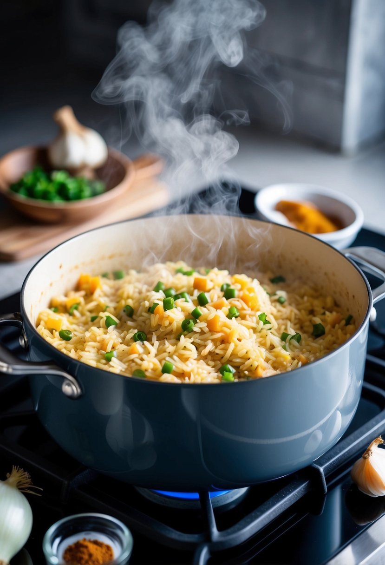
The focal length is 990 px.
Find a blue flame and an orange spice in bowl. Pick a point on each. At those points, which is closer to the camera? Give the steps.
Blue flame: at (188, 494), depth ≈ 74.1 cm
Orange spice in bowl: at (306, 217), depth ≈ 108.7 cm
Depths: 74.1 < 108.7
Closer: blue flame
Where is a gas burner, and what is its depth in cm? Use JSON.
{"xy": [194, 497], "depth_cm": 74.0}
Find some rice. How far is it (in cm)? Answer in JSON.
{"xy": [215, 333], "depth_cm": 74.8}
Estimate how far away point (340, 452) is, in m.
0.757
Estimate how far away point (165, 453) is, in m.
0.674
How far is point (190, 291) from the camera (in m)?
0.820
